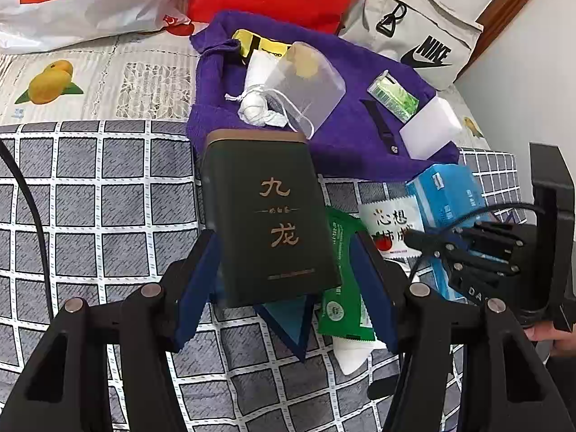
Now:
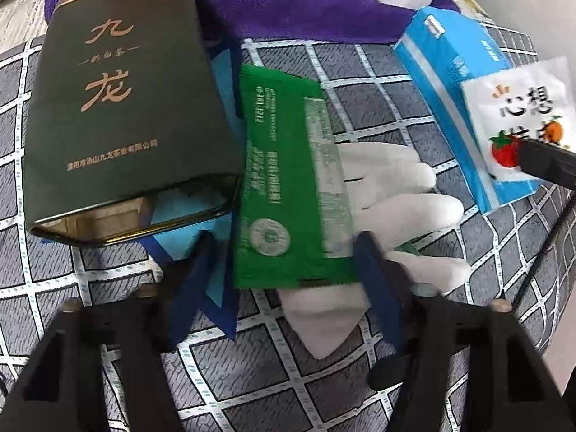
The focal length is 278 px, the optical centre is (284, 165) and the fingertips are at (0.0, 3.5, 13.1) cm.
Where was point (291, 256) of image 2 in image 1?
[343, 322]
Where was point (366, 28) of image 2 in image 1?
[394, 174]
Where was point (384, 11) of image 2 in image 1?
[409, 165]
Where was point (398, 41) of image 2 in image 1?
[411, 181]
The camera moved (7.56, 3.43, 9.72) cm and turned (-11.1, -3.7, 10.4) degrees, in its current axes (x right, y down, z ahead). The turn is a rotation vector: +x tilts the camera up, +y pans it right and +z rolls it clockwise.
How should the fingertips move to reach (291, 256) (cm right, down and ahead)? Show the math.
In image 1: (343, 322)
Lens distortion: too large to triangulate
Estimated depth ≈ 11.2 cm
Right of the camera = (x - centre x) · depth / focal length = (291 - 284) · 11.2 / 278 = 0.3 cm
Down from the camera = (y - centre y) · depth / focal length = (256 - 165) · 11.2 / 278 = 3.7 cm
From the fingertips = (right, down, depth) - fingertips = (0.3, 3.7, 11.2) - (0.0, 3.5, 13.1) = (0.3, 0.2, -1.9) cm
Between the fingers? yes
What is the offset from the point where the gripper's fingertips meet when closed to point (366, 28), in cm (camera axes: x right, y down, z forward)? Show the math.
In image 1: (394, 174)
Lens distortion: too large to triangulate
Estimated depth ≈ 18.9 cm
Right of the camera ≈ 6.3 cm
Down from the camera ≈ -10.6 cm
From the fingertips = (right, down, depth) - fingertips = (6.3, -10.6, 18.9) - (0.0, 3.5, 13.1) = (6.3, -14.1, 5.8) cm
Between the fingers? no
